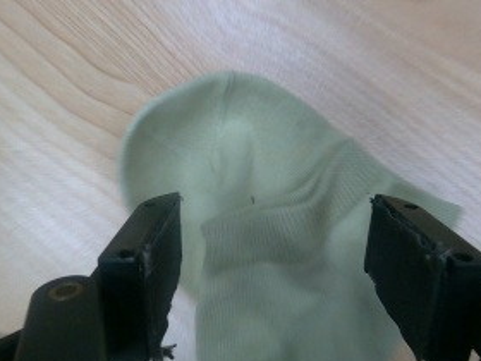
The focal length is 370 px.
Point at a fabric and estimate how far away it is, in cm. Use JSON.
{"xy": [227, 143], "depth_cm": 11.8}
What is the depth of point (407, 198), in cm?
12.9
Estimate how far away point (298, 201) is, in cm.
11.0
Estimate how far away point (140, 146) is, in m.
0.12
